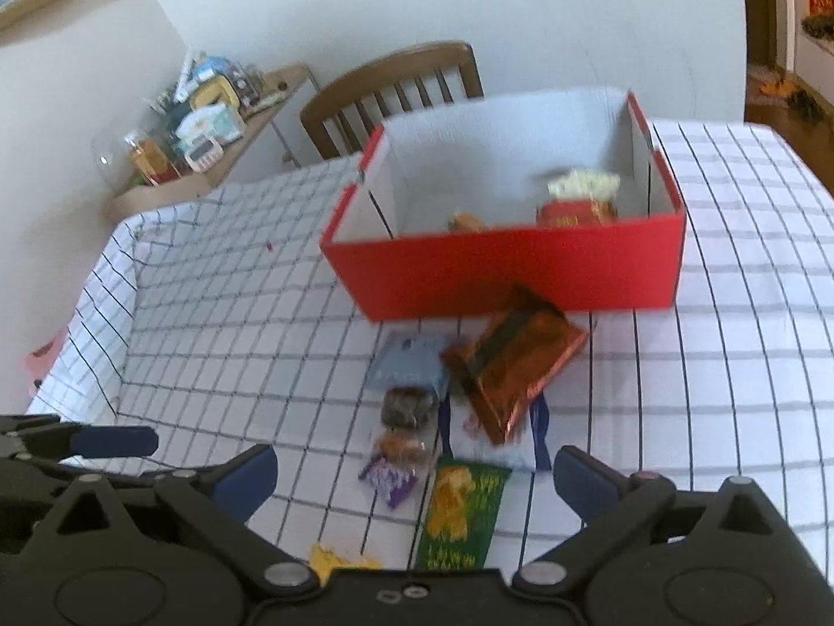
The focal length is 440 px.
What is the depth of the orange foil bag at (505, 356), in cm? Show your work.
Real span ~ 8.8 cm
Edges: (470, 401), (549, 304)
Span in pixels = sqrt((549 - 470)**2 + (401 - 304)**2) = 125 px
Distance from the camera = focal length * real span / span in pixels = 440 * 8.8 / 125 = 31.0 cm
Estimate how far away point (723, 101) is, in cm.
89.3
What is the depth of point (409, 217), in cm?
49.4
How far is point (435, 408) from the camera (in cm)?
34.1
